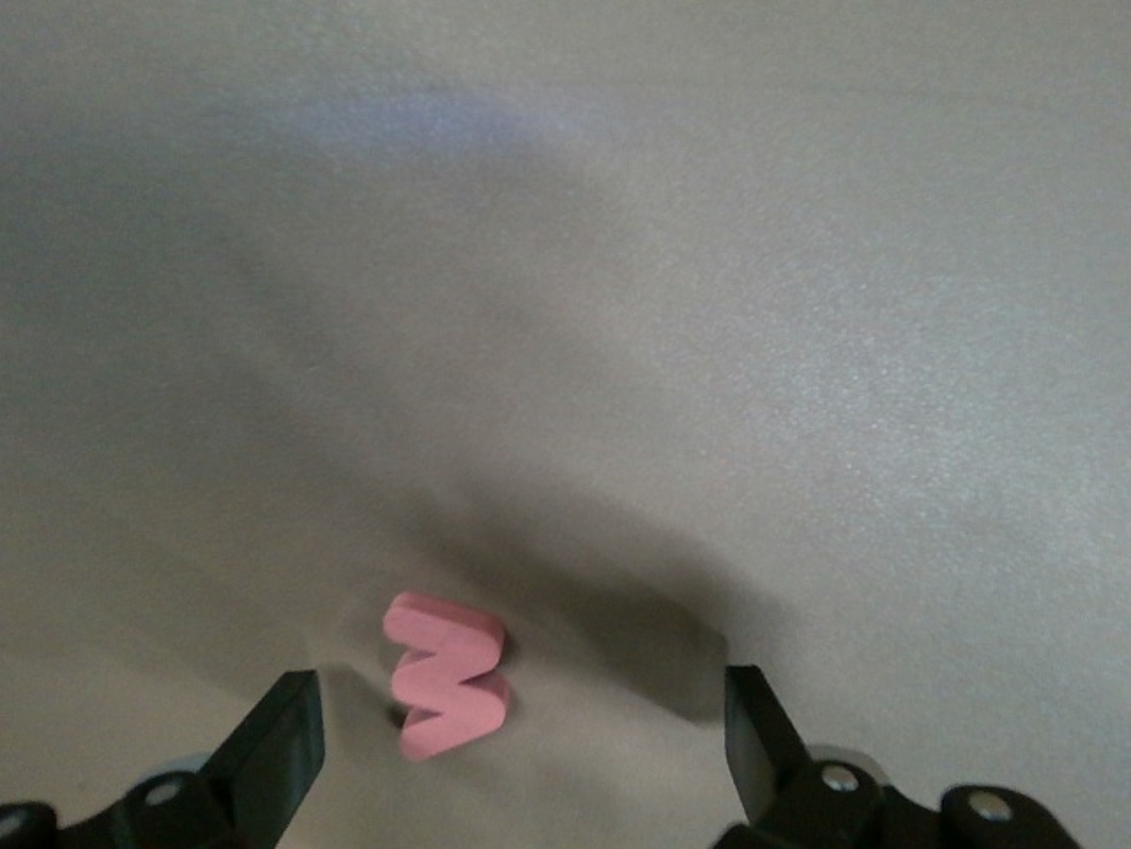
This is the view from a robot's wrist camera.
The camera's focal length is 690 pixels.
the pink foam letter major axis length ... 3.2 cm.
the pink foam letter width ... 2.3 cm.
